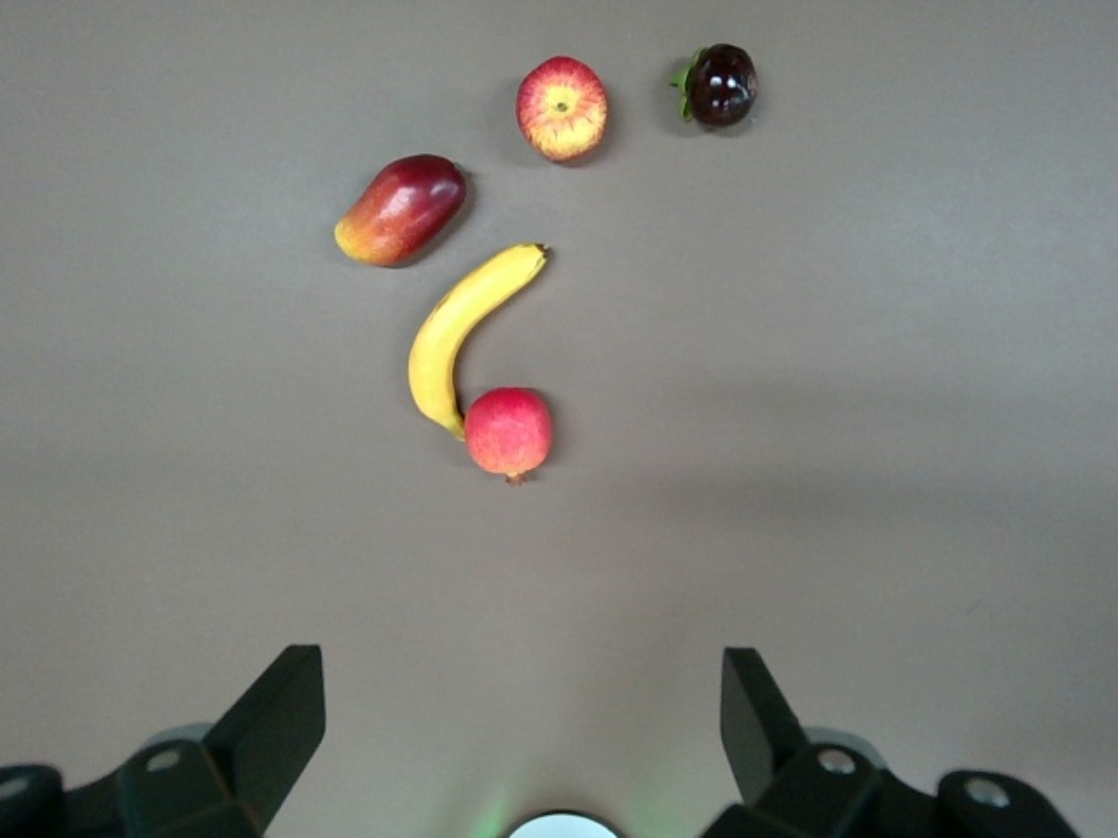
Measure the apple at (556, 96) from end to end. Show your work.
True span ≈ 7.3 cm
Endpoints: (541, 65), (584, 152)
Span in the image = √((584 - 541)² + (152 - 65)²) = 97 px
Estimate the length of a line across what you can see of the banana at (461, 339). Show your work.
True span ≈ 16.4 cm
Endpoints: (426, 416), (503, 250)
Span in the image = √((503 - 426)² + (416 - 250)²) = 183 px
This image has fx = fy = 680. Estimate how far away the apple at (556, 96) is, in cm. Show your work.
Depth = focal length × true span / span in the image = 680 × 7.3 / 97 = 51.2 cm
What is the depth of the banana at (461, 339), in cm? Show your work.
Depth = focal length × true span / span in the image = 680 × 16.4 / 183 = 60.9 cm
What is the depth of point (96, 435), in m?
0.665
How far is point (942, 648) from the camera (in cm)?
66.6
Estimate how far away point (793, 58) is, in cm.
57.1
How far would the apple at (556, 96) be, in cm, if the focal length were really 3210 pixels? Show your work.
Depth = focal length × true span / span in the image = 3210 × 7.3 / 97 = 241.6 cm
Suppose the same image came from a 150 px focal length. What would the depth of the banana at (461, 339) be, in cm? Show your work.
Depth = focal length × true span / span in the image = 150 × 16.4 / 183 = 13.4 cm
